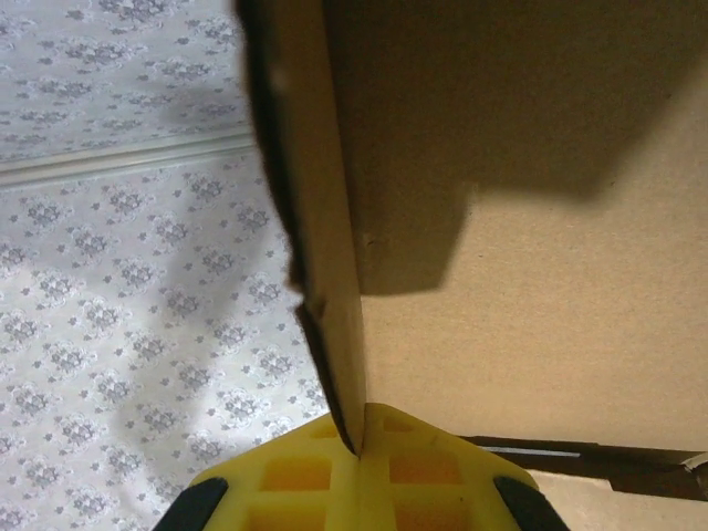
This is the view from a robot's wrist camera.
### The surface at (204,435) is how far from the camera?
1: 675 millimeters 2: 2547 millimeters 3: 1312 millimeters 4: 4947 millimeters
1

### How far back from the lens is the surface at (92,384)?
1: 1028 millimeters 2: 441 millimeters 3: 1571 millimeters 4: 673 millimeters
4

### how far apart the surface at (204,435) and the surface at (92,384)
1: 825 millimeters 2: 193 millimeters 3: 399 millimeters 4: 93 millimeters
2

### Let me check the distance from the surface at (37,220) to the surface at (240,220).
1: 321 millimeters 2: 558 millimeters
1

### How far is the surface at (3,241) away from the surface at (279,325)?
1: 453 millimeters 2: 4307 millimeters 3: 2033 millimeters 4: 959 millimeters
1

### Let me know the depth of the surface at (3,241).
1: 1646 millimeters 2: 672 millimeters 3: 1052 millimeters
2

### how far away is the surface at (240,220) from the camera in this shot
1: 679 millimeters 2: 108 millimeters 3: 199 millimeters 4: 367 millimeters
1

